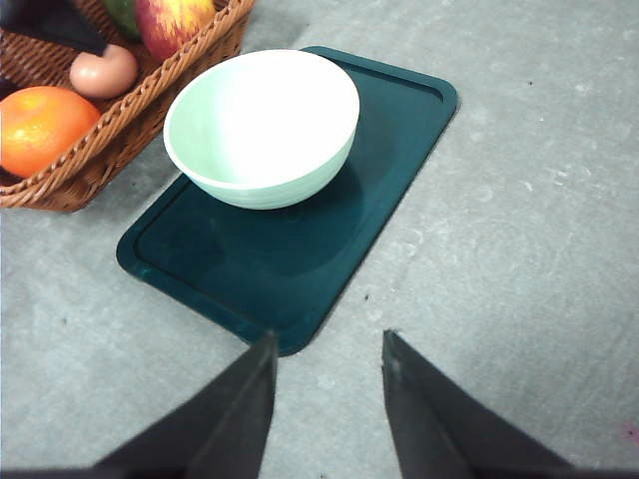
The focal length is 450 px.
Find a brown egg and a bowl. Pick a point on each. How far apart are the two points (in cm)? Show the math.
Brown egg: at (98, 77), depth ≈ 38.3 cm
Bowl: at (261, 129), depth ≈ 36.0 cm
Offset in the image plane ≈ 14.9 cm
Depth offset = 38.3 - 36.0 = 2.3 cm
Distance = √(offset in the image plane² + depth offset²) = √(14.9² + 2.3²) = 15.1 cm
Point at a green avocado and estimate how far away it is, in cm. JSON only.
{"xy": [123, 19], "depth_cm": 42.6}
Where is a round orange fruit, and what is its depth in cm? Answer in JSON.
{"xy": [43, 119], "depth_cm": 31.5}
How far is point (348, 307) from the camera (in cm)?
29.0
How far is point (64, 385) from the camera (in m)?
0.281
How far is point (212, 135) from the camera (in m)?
0.343
